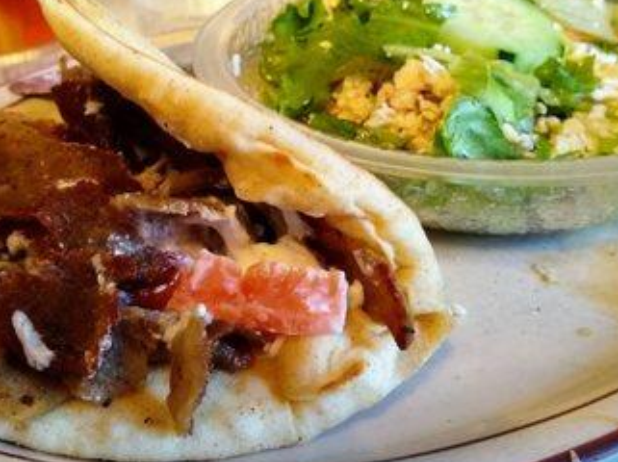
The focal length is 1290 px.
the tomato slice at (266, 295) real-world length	1.8 inches
